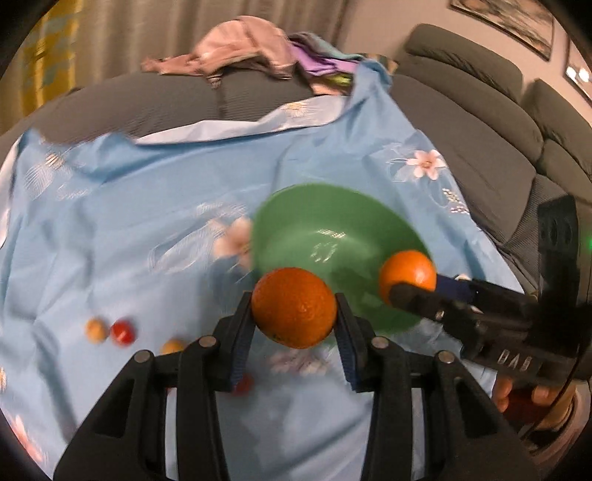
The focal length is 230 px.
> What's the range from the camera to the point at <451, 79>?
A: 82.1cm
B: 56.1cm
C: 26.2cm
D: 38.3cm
B
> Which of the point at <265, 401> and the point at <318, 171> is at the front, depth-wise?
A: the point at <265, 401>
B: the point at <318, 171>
A
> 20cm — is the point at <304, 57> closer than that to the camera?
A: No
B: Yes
A
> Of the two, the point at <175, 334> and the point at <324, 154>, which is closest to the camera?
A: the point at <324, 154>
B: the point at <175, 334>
B
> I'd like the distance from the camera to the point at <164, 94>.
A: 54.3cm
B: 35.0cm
B
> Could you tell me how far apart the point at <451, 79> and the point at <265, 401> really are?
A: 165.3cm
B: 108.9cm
B
